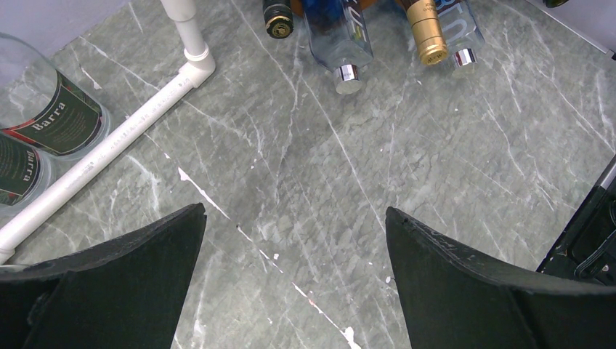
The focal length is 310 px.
If a horizontal line sweeps up the photo from its bottom edge, which would it touch first, the silver cap at pixel (349, 83) or the gold-capped dark bottle at pixel (283, 16)?
A. the gold-capped dark bottle
B. the silver cap
-> B
Measuring distance in pixels from the image's bottom edge, which of the gold-capped dark bottle at pixel (283, 16) or the silver cap at pixel (349, 83) is closer?
A. the gold-capped dark bottle
B. the silver cap
-> B
